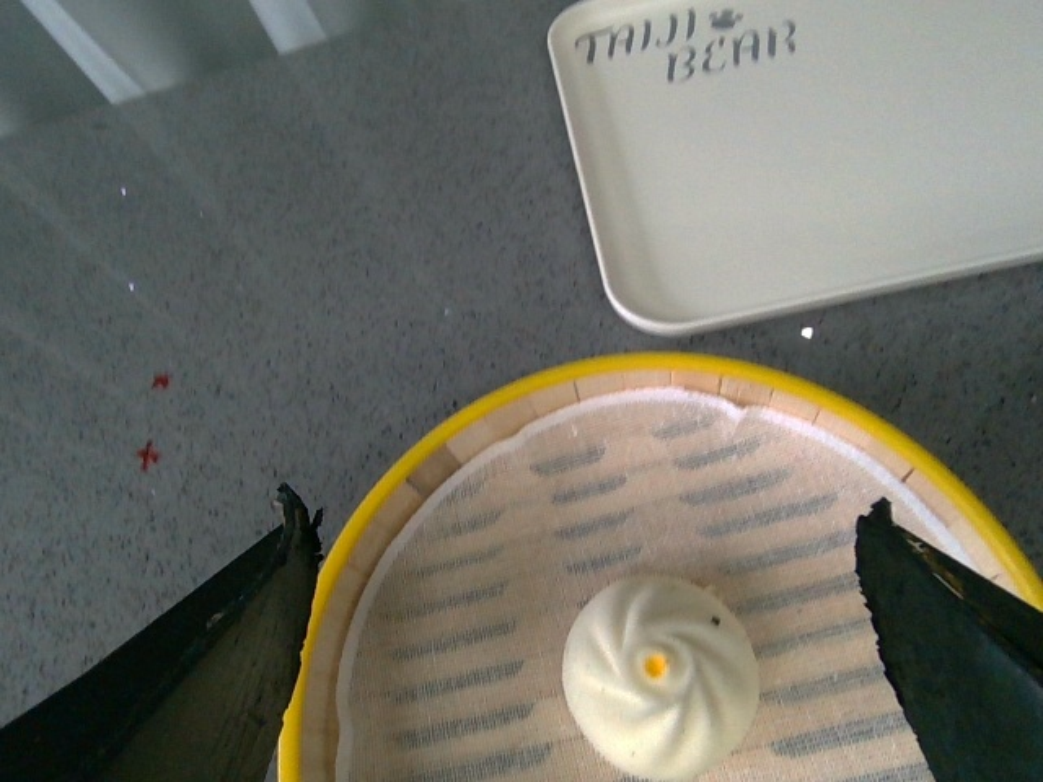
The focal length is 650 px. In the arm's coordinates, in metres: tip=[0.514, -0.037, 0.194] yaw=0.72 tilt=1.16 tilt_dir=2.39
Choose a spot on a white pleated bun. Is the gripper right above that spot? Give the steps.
White pleated bun: at (662, 675)
Spot straight below the gripper: (629, 682)
Error right in the image ≈ 0.009 m
Error up in the image ≈ 0.001 m
Image right, in the arm's axes = (cos(yaw), sin(yaw)) = (cos(0.72), sin(0.72)) = (0.752, 0.659)
Image up, in the arm's axes = (-sin(yaw), cos(yaw)) = (-0.659, 0.752)
Move = error right × image right + error up × image up = 0.009 × (0.752, 0.659) + 0.001 × (-0.659, 0.752) = (0.006, 0.007) m
New position = tip + move = (0.514, -0.037) + (0.006, 0.007) = (0.520, -0.030) m
Distance to move = √(0.006² + 0.007²) = 0.009 m
Lined up (within 0.02 m)? 0.009 < 0.02, so yes
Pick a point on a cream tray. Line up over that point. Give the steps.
Cream tray: at (815, 165)
Spot straight below the gripper: (629, 682)
Error right in the image ≈ 0.118 m
Error up in the image ≈ 0.259 m
Image right, in the arm's axes = (cos(yaw), sin(yaw)) = (cos(0.72), sin(0.72)) = (0.752, 0.659)
Image up, in the arm's axes = (-sin(yaw), cos(yaw)) = (-0.659, 0.752)
Move = error right × image right + error up × image up = 0.118 × (0.752, 0.659) + 0.259 × (-0.659, 0.752) = (-0.082, 0.273) m
New position = tip + move = (0.514, -0.037) + (-0.082, 0.273) = (0.432, 0.236) m
Distance to move = √((-0.082)² + 0.273²) = 0.285 m
Lined up to begin with (within 0.02 m)? 0.285 ≥ 0.02, so no
